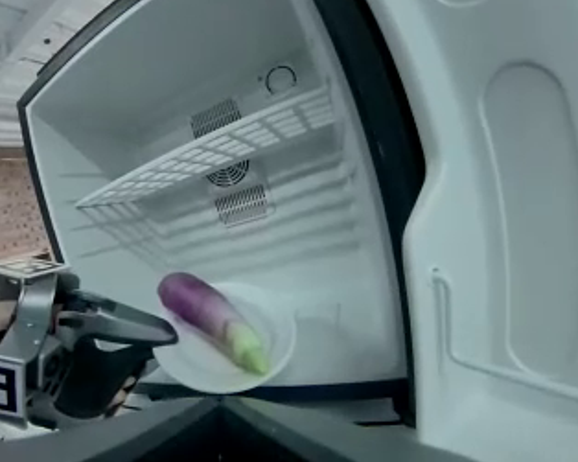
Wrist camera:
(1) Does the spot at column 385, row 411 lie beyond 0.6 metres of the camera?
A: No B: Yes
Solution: A: No
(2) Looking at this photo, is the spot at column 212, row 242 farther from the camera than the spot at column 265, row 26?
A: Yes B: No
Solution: A: Yes
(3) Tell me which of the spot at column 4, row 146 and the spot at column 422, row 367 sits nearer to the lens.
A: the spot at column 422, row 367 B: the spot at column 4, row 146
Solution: A: the spot at column 422, row 367
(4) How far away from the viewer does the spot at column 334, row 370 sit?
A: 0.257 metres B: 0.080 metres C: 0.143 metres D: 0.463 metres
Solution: A: 0.257 metres
